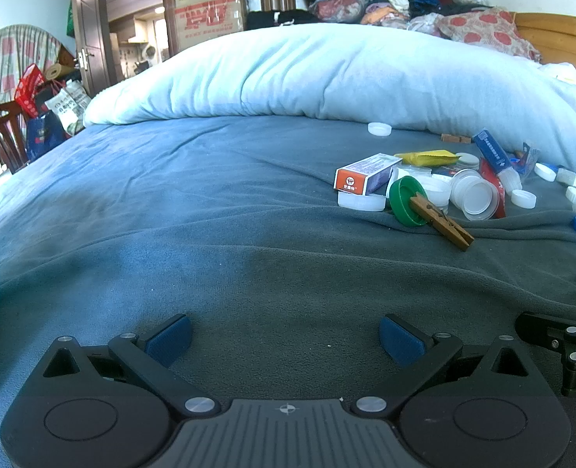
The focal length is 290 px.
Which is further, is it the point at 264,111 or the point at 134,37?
the point at 134,37

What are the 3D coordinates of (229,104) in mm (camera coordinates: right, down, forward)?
(-124, -276, 571)

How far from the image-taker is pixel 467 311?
0.143 meters

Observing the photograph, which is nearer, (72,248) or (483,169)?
(72,248)

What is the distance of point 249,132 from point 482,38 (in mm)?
1224

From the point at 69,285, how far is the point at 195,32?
5.599ft

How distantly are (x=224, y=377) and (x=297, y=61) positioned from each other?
55.8 centimetres

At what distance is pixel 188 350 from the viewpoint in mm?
137

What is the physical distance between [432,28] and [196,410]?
1672mm

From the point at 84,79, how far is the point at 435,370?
2437 mm

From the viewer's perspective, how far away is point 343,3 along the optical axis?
1.224 meters

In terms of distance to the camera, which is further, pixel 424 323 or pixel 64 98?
pixel 64 98

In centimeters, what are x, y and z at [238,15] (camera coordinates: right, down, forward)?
(-27.5, -124.2, 129.7)

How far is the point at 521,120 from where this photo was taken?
352 millimetres

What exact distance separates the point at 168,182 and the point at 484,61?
1.843 ft

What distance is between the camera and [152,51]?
113.77 inches

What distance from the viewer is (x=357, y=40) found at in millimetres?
484

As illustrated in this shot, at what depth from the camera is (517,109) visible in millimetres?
350

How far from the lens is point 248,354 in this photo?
0.135 metres

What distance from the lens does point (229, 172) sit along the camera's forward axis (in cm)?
32.8

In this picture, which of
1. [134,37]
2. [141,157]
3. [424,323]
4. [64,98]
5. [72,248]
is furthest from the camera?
[134,37]

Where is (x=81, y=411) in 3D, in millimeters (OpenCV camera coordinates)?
(-48, 41, 46)

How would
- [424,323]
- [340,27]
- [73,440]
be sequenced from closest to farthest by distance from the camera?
[73,440], [424,323], [340,27]
